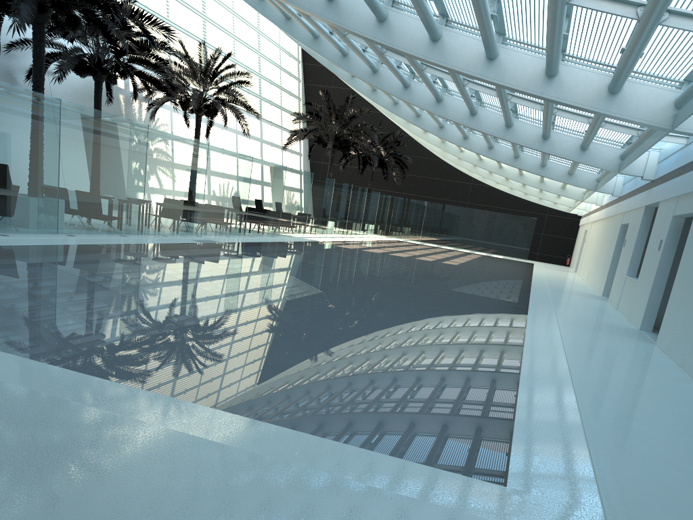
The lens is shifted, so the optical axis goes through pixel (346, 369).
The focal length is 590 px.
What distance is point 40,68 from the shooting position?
40.5ft

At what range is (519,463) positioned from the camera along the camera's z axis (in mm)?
4054

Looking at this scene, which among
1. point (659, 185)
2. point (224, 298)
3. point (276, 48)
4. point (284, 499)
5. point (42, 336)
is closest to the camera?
point (284, 499)

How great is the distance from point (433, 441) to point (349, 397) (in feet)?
3.08

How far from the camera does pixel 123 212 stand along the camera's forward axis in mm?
14188

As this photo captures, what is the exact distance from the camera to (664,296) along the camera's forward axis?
1260 cm

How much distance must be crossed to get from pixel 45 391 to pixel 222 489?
1.74 meters

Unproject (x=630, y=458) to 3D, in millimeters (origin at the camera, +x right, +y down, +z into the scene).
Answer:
(2112, 656, 4388)

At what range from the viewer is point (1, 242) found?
405 inches

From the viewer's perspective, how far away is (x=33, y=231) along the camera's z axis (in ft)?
38.7

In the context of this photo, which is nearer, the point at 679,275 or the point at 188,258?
the point at 679,275

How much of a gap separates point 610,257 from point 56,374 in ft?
60.8

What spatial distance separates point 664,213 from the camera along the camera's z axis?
479 inches

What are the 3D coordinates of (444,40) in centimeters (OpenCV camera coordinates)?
(157, -523, 938)

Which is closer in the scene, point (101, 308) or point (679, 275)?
point (101, 308)

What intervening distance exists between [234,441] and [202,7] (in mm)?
31105

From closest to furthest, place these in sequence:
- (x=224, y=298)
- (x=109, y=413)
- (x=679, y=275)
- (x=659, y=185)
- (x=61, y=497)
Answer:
1. (x=61, y=497)
2. (x=109, y=413)
3. (x=224, y=298)
4. (x=679, y=275)
5. (x=659, y=185)

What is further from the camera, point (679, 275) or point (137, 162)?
point (137, 162)

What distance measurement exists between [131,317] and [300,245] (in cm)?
1464

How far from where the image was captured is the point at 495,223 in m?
37.7

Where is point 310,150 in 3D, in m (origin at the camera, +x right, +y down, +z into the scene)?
(-1.86, -11.49, 30.94)

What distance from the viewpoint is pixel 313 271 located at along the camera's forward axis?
1349cm

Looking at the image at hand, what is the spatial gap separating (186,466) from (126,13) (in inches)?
521
